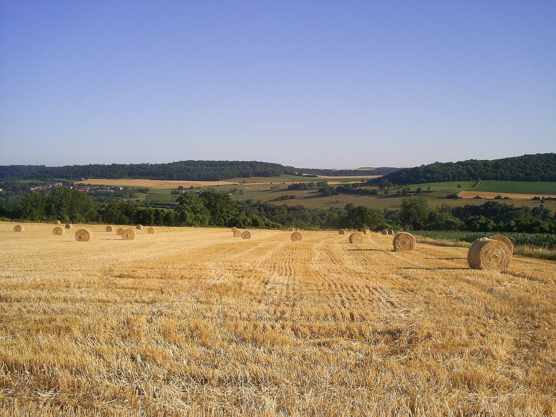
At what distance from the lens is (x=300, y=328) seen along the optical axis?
655cm

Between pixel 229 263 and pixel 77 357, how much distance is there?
10576mm

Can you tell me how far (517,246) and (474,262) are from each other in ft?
44.0

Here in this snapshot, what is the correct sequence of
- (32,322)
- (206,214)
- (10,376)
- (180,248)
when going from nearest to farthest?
(10,376)
(32,322)
(180,248)
(206,214)

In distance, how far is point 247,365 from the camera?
16.4 ft

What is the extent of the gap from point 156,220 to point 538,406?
6227cm

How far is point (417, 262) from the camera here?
56.1ft

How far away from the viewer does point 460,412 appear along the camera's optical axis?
4027 mm

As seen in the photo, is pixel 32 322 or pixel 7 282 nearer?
pixel 32 322

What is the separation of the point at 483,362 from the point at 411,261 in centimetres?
1238

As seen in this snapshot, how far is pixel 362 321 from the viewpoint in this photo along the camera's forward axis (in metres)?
7.03

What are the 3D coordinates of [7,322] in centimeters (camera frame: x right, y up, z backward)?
(-469, -197, -670)

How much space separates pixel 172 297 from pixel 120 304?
3.77 feet

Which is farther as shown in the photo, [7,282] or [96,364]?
[7,282]

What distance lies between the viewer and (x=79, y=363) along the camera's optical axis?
16.5 ft

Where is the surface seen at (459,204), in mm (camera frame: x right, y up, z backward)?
(35807, 729, -76312)

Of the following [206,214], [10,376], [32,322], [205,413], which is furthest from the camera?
[206,214]

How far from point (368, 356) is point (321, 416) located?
1726mm

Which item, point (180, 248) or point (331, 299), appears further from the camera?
point (180, 248)

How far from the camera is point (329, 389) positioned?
4.44m

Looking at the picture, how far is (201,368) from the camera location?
16.2 ft

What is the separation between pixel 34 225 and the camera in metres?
45.2

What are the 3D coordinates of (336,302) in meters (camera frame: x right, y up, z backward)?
(1.30, -2.06, -8.52)
